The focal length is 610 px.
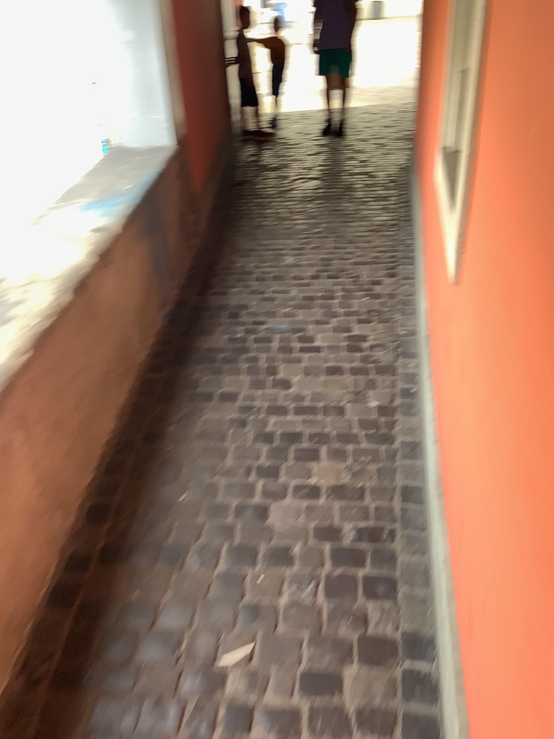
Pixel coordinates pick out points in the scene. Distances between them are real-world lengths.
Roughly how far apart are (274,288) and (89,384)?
1.51 meters

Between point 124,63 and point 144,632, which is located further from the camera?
point 124,63

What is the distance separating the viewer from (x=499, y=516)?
2.92 ft

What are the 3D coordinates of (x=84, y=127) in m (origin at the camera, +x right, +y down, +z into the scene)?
(-1.20, -1.47, 3.84)

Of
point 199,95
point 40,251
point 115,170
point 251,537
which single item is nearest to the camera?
point 251,537

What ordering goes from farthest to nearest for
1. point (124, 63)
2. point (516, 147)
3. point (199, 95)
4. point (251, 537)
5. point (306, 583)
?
point (199, 95), point (124, 63), point (251, 537), point (306, 583), point (516, 147)

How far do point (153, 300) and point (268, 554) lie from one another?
5.14 ft

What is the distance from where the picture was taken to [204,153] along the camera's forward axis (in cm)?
481

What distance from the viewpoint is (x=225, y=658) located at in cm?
151

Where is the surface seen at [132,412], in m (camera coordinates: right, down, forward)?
(-0.58, 0.21, 2.46)

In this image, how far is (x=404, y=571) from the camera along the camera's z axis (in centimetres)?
170

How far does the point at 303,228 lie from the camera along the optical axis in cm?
421

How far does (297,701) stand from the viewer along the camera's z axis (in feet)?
4.58

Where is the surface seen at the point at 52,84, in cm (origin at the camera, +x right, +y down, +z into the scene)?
(-136, -169, 372)

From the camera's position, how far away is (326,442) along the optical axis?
2227 millimetres

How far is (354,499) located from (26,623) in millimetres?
1005

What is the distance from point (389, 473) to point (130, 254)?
4.69ft

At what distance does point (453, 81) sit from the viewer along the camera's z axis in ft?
4.51

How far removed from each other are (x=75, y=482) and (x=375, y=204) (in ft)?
10.9

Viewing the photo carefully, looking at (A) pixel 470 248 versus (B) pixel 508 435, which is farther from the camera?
(A) pixel 470 248

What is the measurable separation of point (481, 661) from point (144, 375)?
1.97 meters

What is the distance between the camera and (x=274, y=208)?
4.62 m

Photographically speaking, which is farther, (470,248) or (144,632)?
(144,632)
